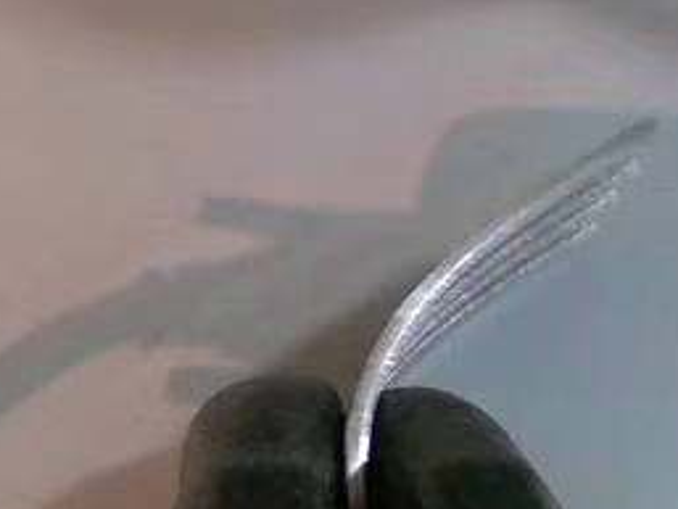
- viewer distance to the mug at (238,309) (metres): not in view
